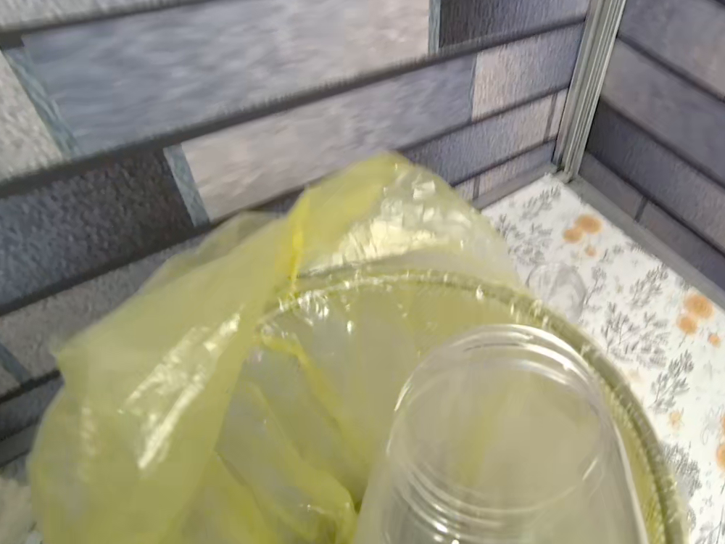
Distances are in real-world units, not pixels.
The straight-line distance between point column 78, row 455 and point column 303, row 343 is 5 in.
Between point column 354, row 235 and point column 86, row 247, the distance is 13 in.
The depth at point column 25, row 294 is 19 in.
The distance from point column 415, row 47 to point column 25, row 294 is 16 in.
The distance from the camera to point column 336, row 483 is 13 in.
Relative to the camera, point column 354, row 235 sits at a depth of 9 in.
Of point column 78, row 455 and point column 86, row 247, the one nearer the lens is point column 78, row 455.
